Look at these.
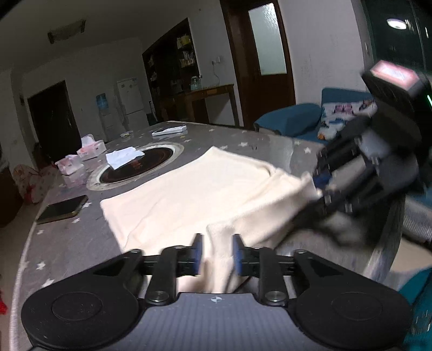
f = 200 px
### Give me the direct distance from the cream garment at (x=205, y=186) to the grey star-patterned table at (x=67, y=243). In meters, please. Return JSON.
{"value_m": 0.27}

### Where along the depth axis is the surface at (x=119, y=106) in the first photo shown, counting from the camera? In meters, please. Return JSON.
{"value_m": 4.02}

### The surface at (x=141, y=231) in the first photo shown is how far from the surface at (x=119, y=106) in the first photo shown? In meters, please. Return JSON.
{"value_m": 4.80}

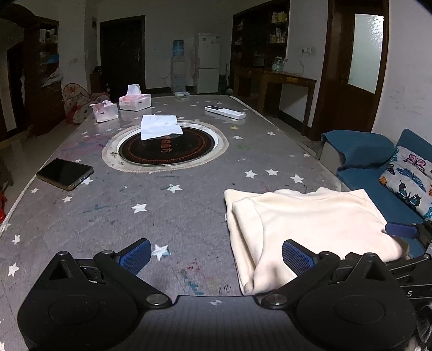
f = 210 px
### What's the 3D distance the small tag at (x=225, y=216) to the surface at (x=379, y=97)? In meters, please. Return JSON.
{"value_m": 1.95}

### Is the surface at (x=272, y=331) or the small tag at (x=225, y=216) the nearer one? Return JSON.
{"value": "surface at (x=272, y=331)"}

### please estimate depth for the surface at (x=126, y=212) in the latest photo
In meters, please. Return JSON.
{"value_m": 0.27}

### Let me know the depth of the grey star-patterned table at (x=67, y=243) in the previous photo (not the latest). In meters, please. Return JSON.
{"value_m": 0.27}

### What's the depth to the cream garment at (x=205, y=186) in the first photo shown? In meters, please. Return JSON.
{"value_m": 0.34}

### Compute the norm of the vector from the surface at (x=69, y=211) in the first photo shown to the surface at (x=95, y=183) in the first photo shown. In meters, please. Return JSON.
{"value_m": 0.15}

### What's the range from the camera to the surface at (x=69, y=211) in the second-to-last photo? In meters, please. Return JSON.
{"value_m": 0.35}

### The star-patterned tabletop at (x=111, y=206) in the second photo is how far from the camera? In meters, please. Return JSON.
{"value_m": 0.28}

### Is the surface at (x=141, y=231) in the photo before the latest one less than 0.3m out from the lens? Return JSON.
{"value": true}

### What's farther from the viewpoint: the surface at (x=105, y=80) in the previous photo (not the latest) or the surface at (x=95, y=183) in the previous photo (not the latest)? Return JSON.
{"value": "surface at (x=105, y=80) in the previous photo (not the latest)"}

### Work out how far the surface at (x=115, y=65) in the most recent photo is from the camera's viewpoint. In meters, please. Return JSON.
{"value_m": 3.75}

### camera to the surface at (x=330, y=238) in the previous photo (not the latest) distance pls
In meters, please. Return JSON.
{"value_m": 0.19}

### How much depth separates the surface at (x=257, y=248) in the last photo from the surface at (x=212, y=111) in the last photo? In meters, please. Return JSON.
{"value_m": 0.51}

